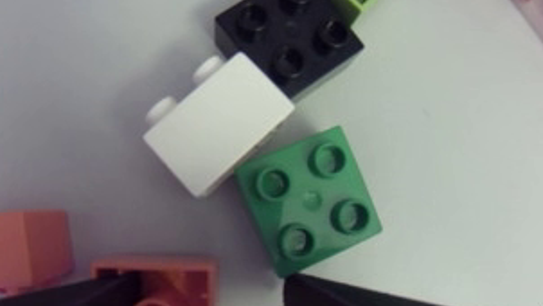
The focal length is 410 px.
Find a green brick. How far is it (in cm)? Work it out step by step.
Location: (302, 186)
Edges: (285, 147), (331, 255)
Apparent size = sqrt((331 - 285)^2 + (255 - 147)^2) = 117 px
Real size: about 3.1 cm
Depth = focal length * real size / apparent size = 410 * 3.1 / 117 = 10.9 cm
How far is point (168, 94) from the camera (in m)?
0.13
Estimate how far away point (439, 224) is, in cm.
12.3
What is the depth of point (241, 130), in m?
0.09
